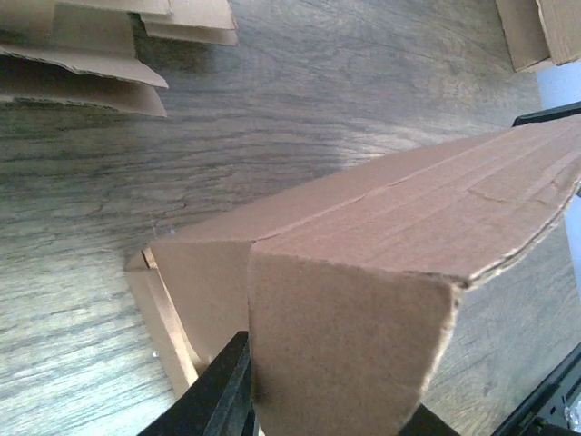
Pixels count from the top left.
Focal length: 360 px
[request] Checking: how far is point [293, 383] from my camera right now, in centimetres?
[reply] 7.9 centimetres
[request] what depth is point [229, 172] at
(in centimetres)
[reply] 23.3 centimetres
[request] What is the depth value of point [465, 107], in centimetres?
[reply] 42.2 centimetres
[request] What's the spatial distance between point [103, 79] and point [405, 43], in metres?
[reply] 0.312 metres
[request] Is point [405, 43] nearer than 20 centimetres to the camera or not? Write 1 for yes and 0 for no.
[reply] 0
